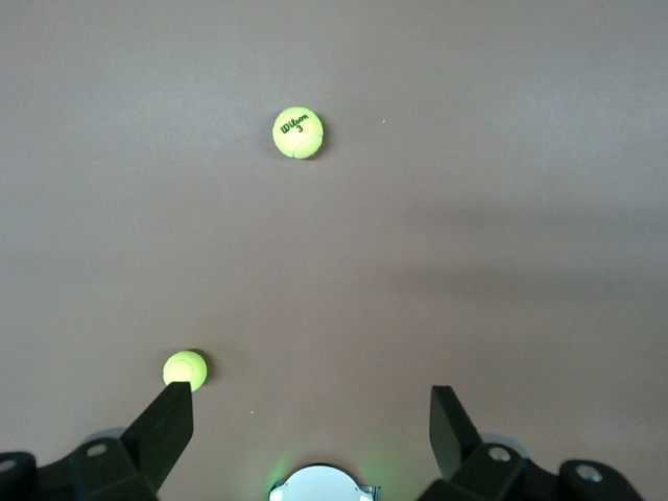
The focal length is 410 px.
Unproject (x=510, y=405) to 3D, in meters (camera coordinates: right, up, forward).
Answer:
(0.297, -0.257, 0.687)

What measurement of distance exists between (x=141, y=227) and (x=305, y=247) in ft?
0.857

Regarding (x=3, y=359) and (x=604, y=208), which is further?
(x=3, y=359)

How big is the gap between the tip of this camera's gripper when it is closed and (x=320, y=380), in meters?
0.546

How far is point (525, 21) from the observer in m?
0.549

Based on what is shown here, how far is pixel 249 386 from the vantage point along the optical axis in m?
0.696

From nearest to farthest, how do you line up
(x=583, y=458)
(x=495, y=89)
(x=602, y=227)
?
(x=495, y=89), (x=602, y=227), (x=583, y=458)

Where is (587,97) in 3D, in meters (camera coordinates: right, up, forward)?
(0.355, 0.223, 0.569)

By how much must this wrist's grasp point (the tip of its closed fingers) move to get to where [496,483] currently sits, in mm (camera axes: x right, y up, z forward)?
(47, 9, -72)

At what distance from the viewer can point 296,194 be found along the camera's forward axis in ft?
2.020

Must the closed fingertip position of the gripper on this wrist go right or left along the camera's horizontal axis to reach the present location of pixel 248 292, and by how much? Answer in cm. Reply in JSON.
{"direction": "left", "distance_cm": 13.3}

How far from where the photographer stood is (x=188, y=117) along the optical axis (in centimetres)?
59.4

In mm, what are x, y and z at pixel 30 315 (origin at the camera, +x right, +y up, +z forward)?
(-519, -103, 678)

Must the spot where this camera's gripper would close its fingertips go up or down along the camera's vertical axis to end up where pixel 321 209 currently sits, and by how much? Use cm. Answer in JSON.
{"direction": "up", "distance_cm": 13.2}

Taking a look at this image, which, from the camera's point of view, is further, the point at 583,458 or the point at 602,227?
the point at 583,458

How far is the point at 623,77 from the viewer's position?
22.10 inches

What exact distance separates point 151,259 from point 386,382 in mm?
437

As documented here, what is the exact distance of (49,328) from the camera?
683 mm

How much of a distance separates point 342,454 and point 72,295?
0.539 m

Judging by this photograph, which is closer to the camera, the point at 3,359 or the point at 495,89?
the point at 495,89

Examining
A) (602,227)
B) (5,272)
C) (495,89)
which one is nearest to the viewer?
(495,89)

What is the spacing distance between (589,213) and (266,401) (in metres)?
0.603

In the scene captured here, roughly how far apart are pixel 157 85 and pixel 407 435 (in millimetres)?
695

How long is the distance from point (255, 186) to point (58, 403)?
0.535 m

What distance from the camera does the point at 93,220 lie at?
0.636 m

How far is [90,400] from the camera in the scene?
71.3cm

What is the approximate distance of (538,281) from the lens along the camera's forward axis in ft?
2.082
